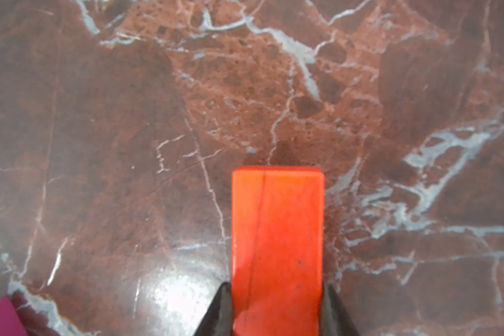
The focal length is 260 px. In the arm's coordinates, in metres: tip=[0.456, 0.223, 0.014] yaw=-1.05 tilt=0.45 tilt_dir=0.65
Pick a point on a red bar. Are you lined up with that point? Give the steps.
Red bar: at (277, 234)
Where the gripper would land: (275, 293)
Error right in the picture ≈ 0.001 m
Error up in the picture ≈ 0.025 m
Picture right, in the arm's axes = (cos(yaw), sin(yaw)) = (cos(-1.05), sin(-1.05)) = (0.498, -0.867)
Picture up, in the arm's axes = (-sin(yaw), cos(yaw)) = (0.867, 0.498)
Move = error right × picture right + error up × picture up = 0.001 × (0.498, -0.867) + 0.025 × (0.867, 0.498) = (0.022, 0.012) m
Target = tip + move = (0.456, 0.223) + (0.022, 0.012) = (0.478, 0.235) m
Length of the move = √(0.022² + 0.012²) = 0.025 m
Lined up (within 0.02 m)? 0.025 ≥ 0.02, so no
